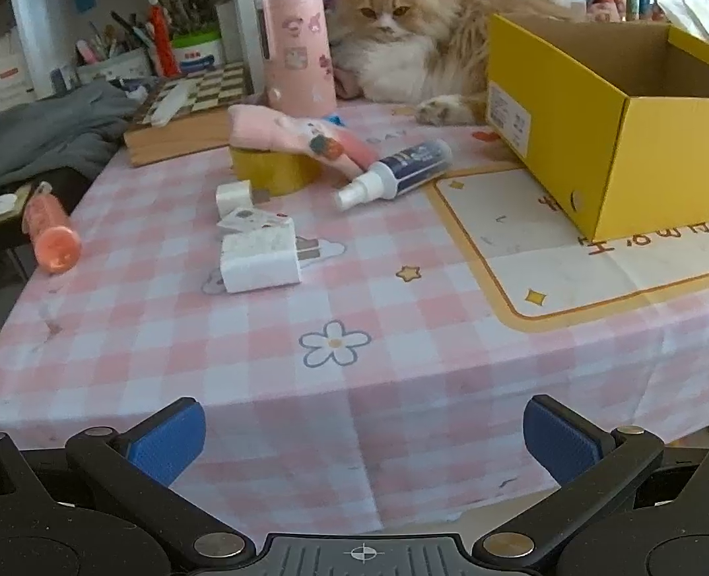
1. Estimate how far from the lens the pink cylinder seen at (294, 50) is. Measure in centimetres.
52.1
2. What distance is the orange bottle seen at (51, 229) from the camera at? Measure in centimetres.
35.4
3. Compute the norm of the vector from the white spray bottle seen at (397, 173) to the white charger plug seen at (258, 259). Measure in centimetres.
14.0
4. Tell me how far into the scene the open yellow cardboard box seen at (647, 136) sits, measured from the camera. Measure in centimetres.
26.9
5. Is the ginger cat seen at (410, 45) nearer to the camera than the white charger plug seen at (258, 259), or the other way round?
white charger plug
6. Find out if the surface at (333, 497) is farther than 40 cm from the camera
No.
7. Between the pink checked tablecloth seen at (297, 354) and the pink pouch seen at (297, 140), how far is it? Measure in centimetres.
20.0
8. So how far away from us is the smaller white plug seen at (233, 198) in this picture? Measure in centimetres.
39.2
